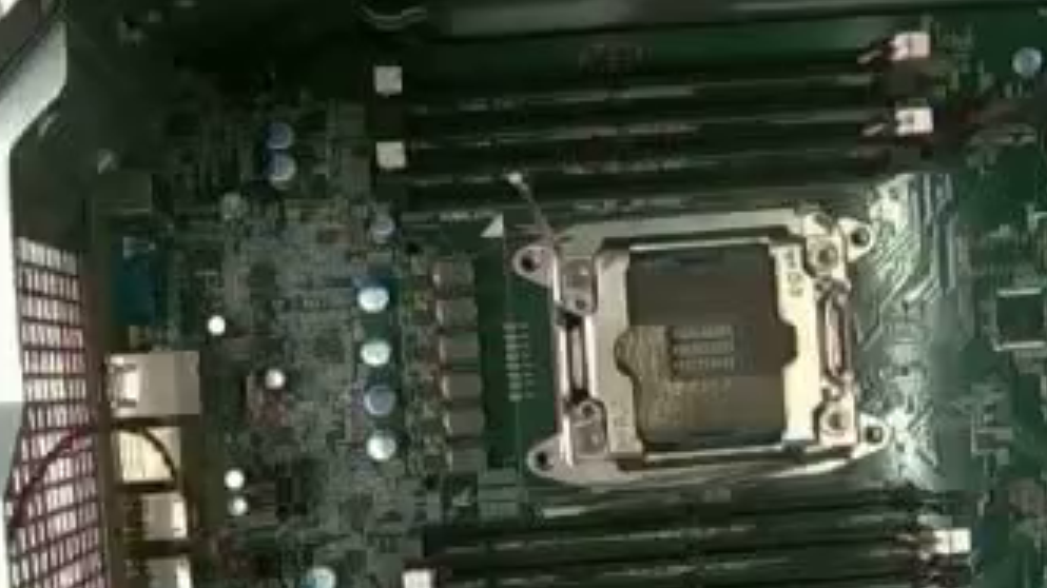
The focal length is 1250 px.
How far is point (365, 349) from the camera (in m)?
0.347
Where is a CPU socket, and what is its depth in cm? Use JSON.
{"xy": [700, 336], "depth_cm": 35.3}
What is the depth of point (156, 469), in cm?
33.0
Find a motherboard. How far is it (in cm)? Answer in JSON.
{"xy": [694, 425], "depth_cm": 35.3}
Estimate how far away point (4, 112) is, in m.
0.219
